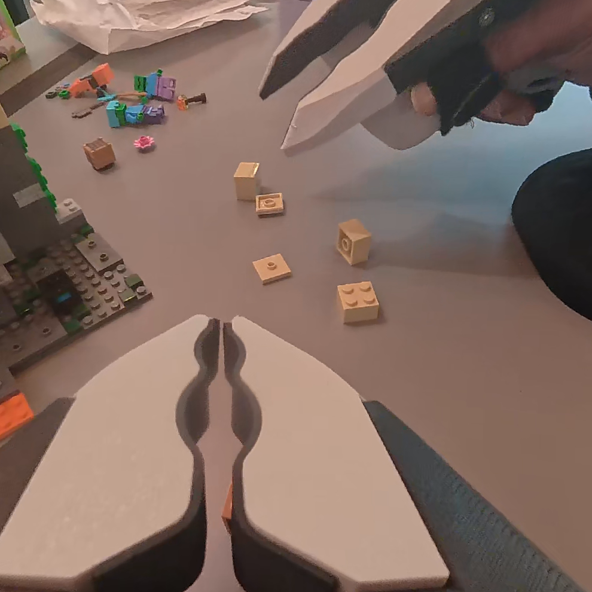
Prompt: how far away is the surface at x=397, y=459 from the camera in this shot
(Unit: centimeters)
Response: Looks like 8.2 centimeters.

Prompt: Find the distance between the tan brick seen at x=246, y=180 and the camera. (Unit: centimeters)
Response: It's 30.1 centimeters away.

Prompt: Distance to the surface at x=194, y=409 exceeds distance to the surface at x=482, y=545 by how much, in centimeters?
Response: Around 2.5 centimeters, I think.

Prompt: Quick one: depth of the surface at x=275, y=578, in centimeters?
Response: Around 6.5 centimeters.

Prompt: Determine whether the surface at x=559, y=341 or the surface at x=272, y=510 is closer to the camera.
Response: The surface at x=272, y=510 is closer.

